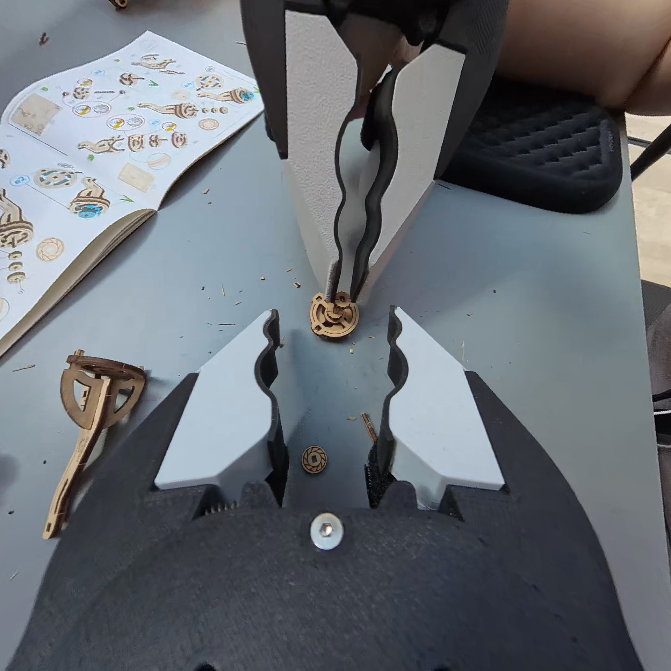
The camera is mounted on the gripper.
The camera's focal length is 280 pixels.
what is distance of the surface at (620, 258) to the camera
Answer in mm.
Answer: The camera is 204 millimetres from the surface at (620, 258).
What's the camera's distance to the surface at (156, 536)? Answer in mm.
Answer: Estimated at 53 millimetres.
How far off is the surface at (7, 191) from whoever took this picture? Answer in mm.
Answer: Looks like 168 millimetres.
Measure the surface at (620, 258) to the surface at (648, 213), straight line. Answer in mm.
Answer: Straight line: 1635 millimetres.
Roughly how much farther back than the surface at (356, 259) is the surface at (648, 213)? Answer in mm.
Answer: It's 1101 millimetres deeper.
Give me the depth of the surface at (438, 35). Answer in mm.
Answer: Depth: 103 millimetres.
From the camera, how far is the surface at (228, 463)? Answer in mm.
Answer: Roughly 65 millimetres from the viewpoint.
